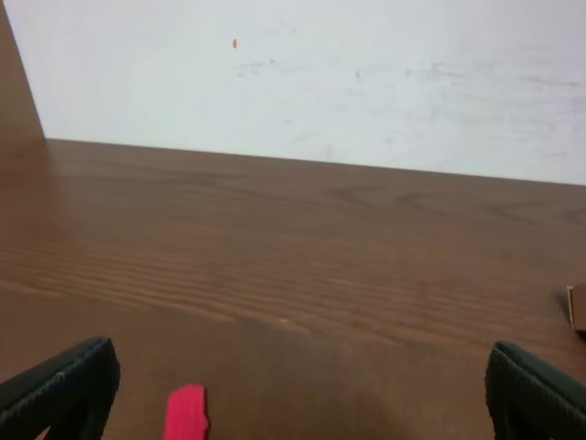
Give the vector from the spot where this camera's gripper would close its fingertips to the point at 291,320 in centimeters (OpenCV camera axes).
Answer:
(-0.2, 5.1, 24.0)

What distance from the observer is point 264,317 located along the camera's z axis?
13.35 inches

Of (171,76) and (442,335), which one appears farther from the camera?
(171,76)

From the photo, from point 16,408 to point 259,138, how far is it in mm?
578

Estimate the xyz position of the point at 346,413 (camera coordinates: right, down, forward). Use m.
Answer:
(0.036, 0.130, 0.264)

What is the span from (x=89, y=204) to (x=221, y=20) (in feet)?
0.995

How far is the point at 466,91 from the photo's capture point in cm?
52.5

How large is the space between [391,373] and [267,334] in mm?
100

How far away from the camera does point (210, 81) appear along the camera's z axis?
23.23 inches

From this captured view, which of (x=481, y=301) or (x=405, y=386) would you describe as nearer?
(x=405, y=386)

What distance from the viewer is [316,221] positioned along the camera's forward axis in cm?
47.1

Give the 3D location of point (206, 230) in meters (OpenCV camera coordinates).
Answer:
(-0.098, 0.012, 0.453)

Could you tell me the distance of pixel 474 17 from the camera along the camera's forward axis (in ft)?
1.587

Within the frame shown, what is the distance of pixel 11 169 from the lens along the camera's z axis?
58.6 centimetres

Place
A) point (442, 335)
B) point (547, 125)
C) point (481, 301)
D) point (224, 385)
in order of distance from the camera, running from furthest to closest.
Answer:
point (547, 125) → point (481, 301) → point (442, 335) → point (224, 385)

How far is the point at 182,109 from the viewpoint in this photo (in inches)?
24.47

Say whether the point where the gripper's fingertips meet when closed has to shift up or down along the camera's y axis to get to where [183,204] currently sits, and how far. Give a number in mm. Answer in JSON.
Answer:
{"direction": "up", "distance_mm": 53}

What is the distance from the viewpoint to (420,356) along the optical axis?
0.305 meters

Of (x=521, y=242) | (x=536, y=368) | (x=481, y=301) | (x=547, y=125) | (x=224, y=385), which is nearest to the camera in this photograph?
(x=536, y=368)

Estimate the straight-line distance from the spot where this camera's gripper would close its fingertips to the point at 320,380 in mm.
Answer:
208

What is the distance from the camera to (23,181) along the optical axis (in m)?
0.555

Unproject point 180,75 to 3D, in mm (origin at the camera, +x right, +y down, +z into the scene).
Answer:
(-169, -217, 595)

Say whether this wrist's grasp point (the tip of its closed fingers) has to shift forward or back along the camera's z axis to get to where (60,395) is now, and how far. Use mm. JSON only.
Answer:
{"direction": "back", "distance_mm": 20}

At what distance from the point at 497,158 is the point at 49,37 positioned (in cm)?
69.5

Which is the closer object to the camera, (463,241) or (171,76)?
(463,241)

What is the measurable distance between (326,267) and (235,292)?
95 millimetres

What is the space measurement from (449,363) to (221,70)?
48.5 cm
